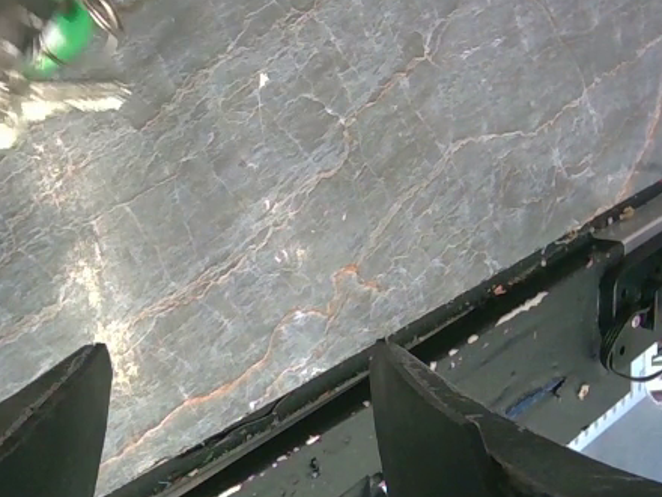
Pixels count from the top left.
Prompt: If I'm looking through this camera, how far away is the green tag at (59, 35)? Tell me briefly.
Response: 18.3 cm or so.

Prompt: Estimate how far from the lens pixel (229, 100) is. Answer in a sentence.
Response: It's about 22.4 cm away.

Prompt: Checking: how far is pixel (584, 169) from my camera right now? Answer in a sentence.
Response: It's about 37.8 cm away.

